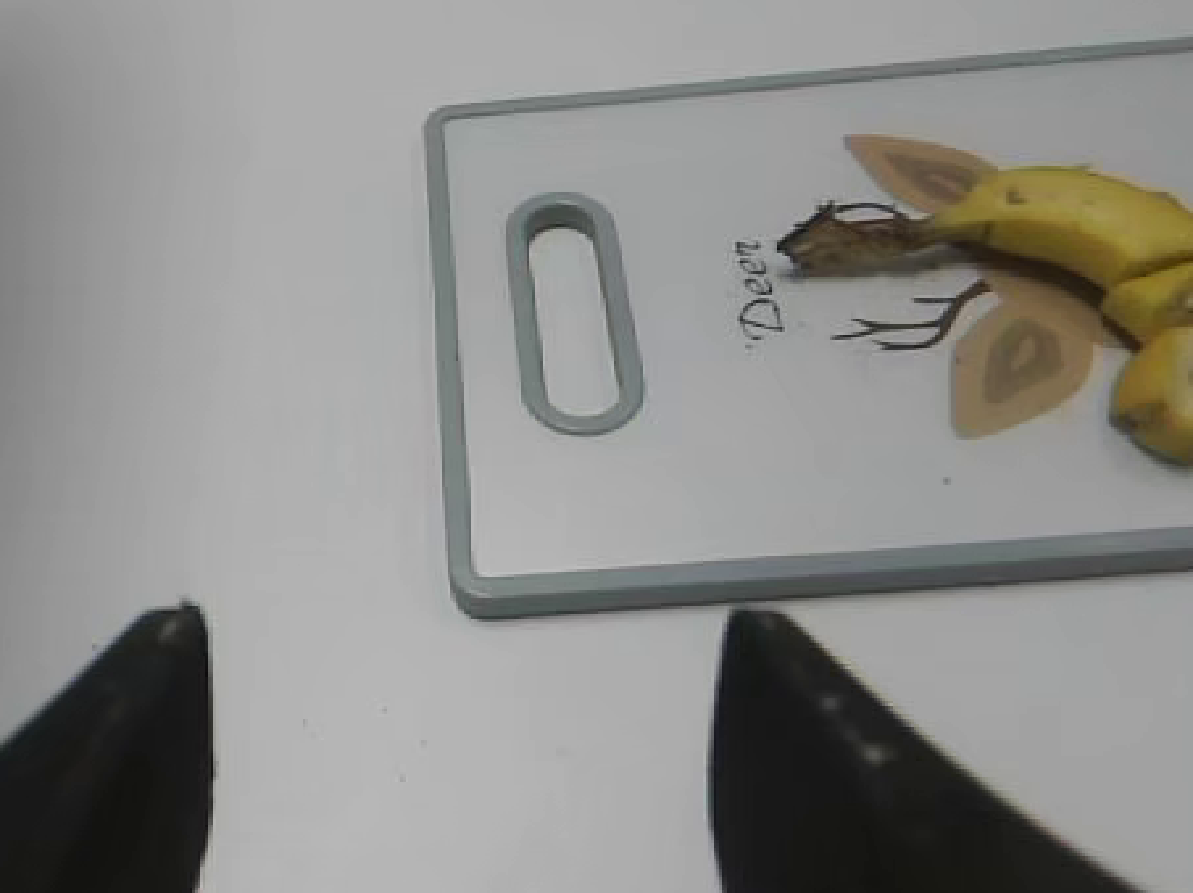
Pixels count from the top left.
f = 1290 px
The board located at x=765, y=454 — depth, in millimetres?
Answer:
Roughly 405 millimetres.
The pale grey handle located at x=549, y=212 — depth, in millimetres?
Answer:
Roughly 482 millimetres.
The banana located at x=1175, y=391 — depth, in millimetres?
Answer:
Roughly 386 millimetres.
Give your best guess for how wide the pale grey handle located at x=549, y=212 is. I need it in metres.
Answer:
0.040 metres wide.
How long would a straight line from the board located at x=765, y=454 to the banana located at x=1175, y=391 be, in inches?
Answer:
Somewhere around 4.7 inches.
